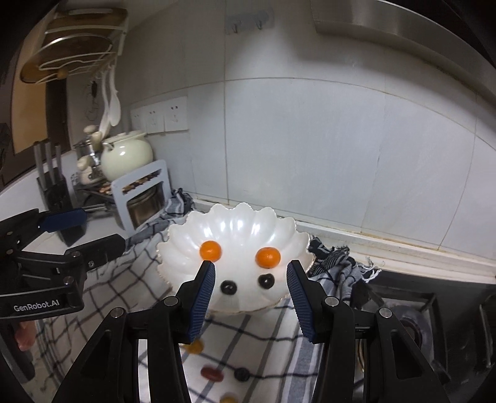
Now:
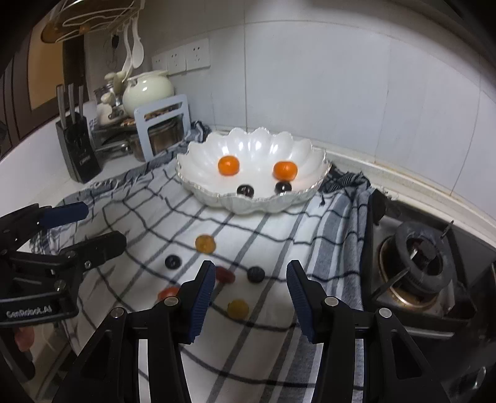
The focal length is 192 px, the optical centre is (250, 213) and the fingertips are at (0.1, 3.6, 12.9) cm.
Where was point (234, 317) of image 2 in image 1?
out of view
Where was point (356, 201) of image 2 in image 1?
[340, 289]
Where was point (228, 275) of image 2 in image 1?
[217, 376]
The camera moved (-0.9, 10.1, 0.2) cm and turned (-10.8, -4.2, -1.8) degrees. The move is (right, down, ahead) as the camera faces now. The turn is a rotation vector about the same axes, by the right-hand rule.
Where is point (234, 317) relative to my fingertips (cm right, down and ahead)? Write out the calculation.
Match in image 1: out of view, so can't triangulate
Depth ≈ 17.9 cm
Right of the camera ≈ -1.8 cm
Down from the camera ≈ 11.0 cm
From the fingertips = (right, down, depth) - fingertips = (-1.8, 11.0, 17.9) - (0.1, 3.6, 12.9) = (-1.9, 7.4, 5.0) cm
Would the fingertips close on that exact spot? no
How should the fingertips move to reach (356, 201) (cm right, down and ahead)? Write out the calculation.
Match in image 1: (340, 289)
Lens distortion: too large to triangulate
Depth ≈ 28.1 cm
Right of the camera ≈ 17.4 cm
Down from the camera ≈ -2.0 cm
From the fingertips = (right, down, depth) - fingertips = (17.4, -2.0, 28.1) - (0.1, 3.6, 12.9) = (17.3, -5.6, 15.2) cm
Would the fingertips close on that exact spot? no
